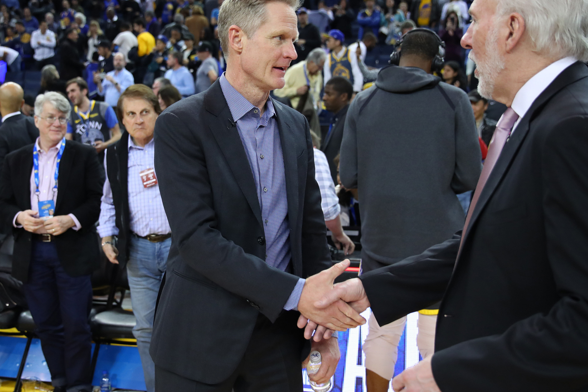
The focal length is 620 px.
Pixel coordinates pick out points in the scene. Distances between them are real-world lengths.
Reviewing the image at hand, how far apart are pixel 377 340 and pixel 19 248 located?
7.07 feet

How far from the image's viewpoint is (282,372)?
76.1 inches

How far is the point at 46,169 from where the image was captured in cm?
372

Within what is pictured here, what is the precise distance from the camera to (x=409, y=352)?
3.39 metres

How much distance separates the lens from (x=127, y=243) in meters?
3.47

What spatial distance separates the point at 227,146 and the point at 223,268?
367 mm

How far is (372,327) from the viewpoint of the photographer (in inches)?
123

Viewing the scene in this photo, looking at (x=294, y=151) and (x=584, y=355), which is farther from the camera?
(x=294, y=151)

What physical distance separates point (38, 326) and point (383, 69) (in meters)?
2.55

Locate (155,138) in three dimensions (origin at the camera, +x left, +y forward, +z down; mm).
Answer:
(429, 1900, -178)

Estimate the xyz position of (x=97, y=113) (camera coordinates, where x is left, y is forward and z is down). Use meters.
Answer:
(2.16, 6.74, -0.91)

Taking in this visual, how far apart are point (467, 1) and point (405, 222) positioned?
10314 mm

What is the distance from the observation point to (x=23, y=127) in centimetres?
514

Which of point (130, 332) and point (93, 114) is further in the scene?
point (93, 114)

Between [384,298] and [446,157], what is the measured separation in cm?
140

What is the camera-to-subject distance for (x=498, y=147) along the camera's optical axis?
1465mm

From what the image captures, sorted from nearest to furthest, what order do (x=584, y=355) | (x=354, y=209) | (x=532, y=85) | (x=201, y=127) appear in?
1. (x=584, y=355)
2. (x=532, y=85)
3. (x=201, y=127)
4. (x=354, y=209)

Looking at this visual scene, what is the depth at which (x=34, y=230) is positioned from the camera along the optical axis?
11.7ft

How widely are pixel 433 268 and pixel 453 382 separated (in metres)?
0.48

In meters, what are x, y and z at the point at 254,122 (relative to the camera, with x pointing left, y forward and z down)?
(0.13, 1.95, -0.23)

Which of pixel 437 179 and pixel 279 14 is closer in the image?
pixel 279 14

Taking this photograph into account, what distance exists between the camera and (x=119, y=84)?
8660 mm

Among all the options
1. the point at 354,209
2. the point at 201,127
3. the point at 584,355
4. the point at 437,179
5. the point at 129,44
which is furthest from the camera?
the point at 129,44
